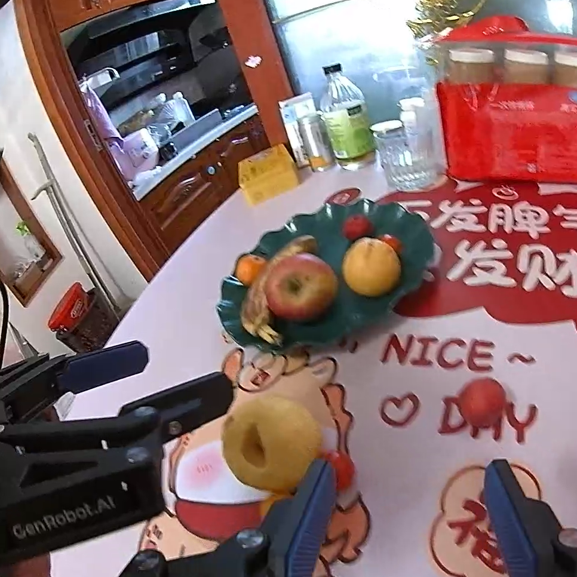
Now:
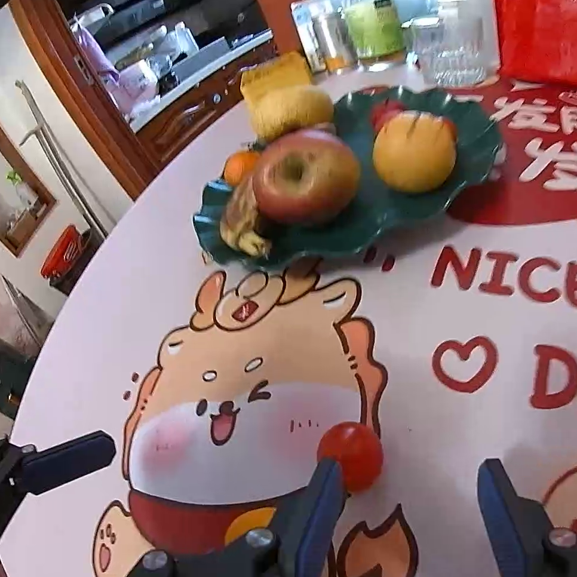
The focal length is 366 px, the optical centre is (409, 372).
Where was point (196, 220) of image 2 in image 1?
[219, 309]
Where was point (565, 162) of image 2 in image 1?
[483, 260]
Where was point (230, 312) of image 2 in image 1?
[249, 379]
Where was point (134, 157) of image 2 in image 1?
[137, 224]
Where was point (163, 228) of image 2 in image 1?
[185, 308]
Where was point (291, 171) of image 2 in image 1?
[292, 286]
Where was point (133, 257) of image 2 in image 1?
[161, 329]
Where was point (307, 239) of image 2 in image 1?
[301, 331]
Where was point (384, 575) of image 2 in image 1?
[351, 536]
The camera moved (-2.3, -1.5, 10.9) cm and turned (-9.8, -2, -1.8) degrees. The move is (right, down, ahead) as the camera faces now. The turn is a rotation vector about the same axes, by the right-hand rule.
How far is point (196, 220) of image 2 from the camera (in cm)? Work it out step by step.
In image 1: (219, 309)
Lens distortion: too large to triangulate
Estimated depth ≈ 22.7 cm
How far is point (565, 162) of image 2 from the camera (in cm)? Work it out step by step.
In image 1: (483, 260)
Lens distortion: too large to triangulate
Estimated depth ≈ 22.5 cm
